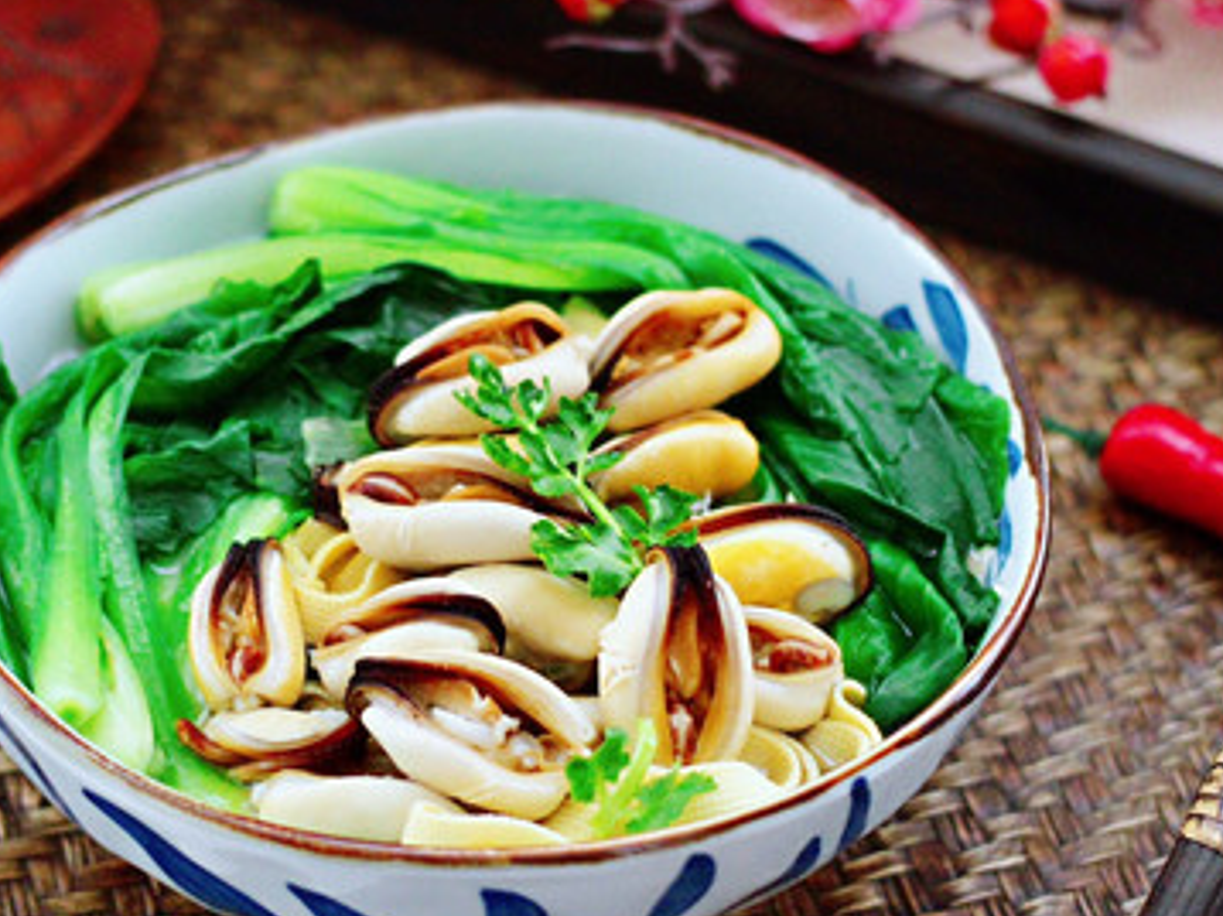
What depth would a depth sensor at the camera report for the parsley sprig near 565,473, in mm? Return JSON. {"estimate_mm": 549}
